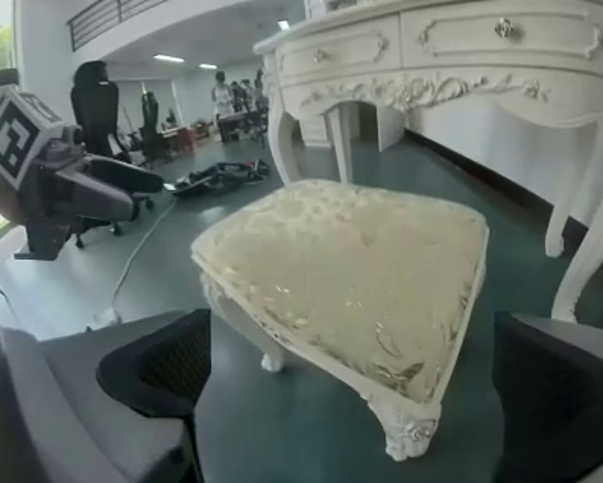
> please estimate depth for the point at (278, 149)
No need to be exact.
In this image, the depth of the point at (278, 149) is roughly 30 inches.
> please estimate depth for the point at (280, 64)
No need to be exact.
In this image, the depth of the point at (280, 64) is roughly 22 inches.
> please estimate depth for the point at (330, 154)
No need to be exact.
In this image, the depth of the point at (330, 154) is roughly 84 inches.
